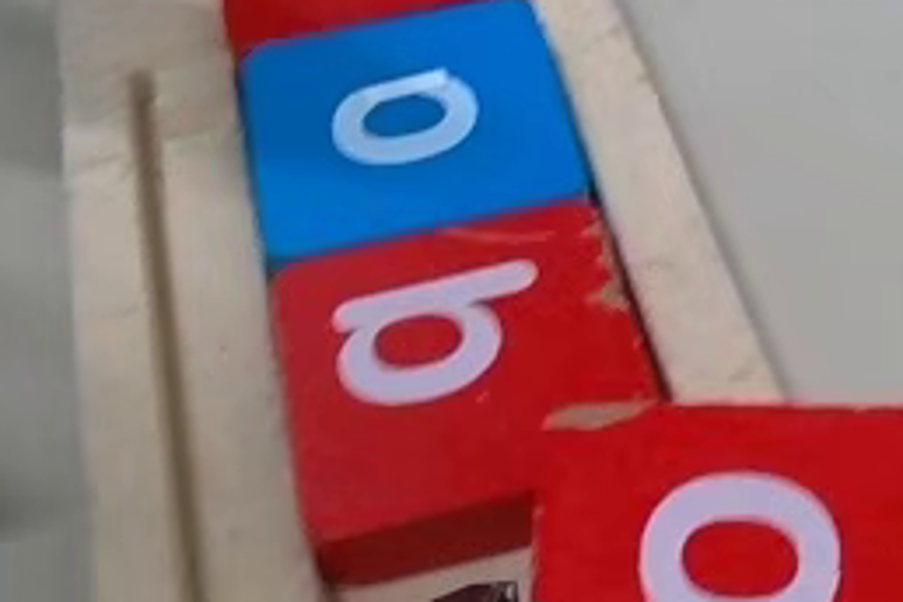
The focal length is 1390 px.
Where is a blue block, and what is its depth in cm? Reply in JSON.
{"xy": [397, 127], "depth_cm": 13.5}
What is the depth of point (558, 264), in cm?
12.4
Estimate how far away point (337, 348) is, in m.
0.120
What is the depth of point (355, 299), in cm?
12.3
